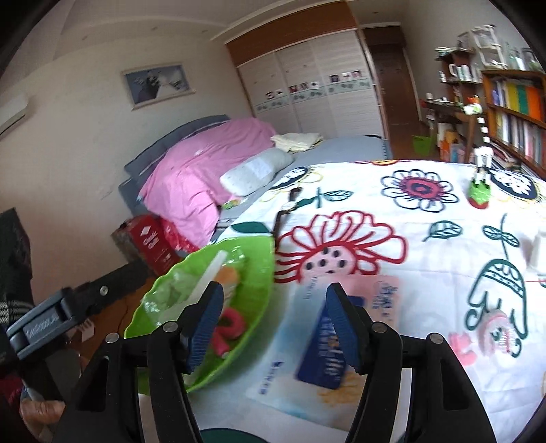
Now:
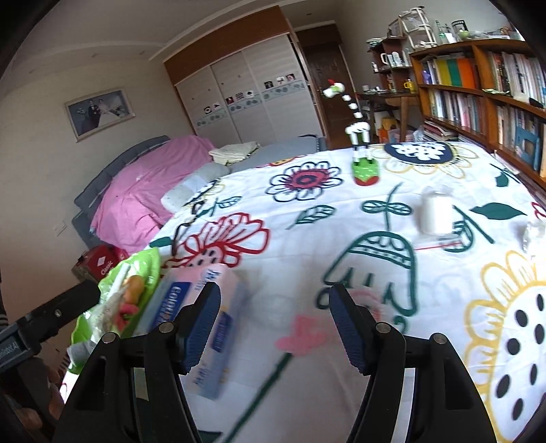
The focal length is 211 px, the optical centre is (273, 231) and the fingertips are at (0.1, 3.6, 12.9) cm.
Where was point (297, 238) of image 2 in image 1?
[437, 253]
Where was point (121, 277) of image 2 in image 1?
[216, 270]
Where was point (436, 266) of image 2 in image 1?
[537, 299]
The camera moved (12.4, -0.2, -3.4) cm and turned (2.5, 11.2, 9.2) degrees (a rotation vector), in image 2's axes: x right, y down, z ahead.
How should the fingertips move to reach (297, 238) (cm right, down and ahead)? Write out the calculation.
In image 1: (437, 253)
Lens distortion: too large to triangulate
Depth: about 25.8 cm
Right of the camera = (x - centre x) * depth / focal length = (297 - 273) * 25.8 / 211 = 2.9 cm
Down from the camera = (y - centre y) * depth / focal length = (238 - 231) * 25.8 / 211 = 0.9 cm
From the fingertips = (right, down, depth) - fingertips = (2.9, 0.9, 25.8) - (0.1, 3.6, 12.9) = (2.8, -2.7, 12.9) cm
If I closed now, would that point be between the fingertips? no
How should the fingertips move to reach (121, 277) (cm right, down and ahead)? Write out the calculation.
In image 1: (216, 270)
Lens distortion: too large to triangulate
Depth: about 24.6 cm
Right of the camera: about -22.3 cm
Down from the camera: about 6.9 cm
From the fingertips = (right, down, depth) - fingertips = (-22.3, 6.9, 24.6) - (0.1, 3.6, 12.9) = (-22.4, 3.3, 11.7) cm
If I closed now, would that point be between the fingertips? no
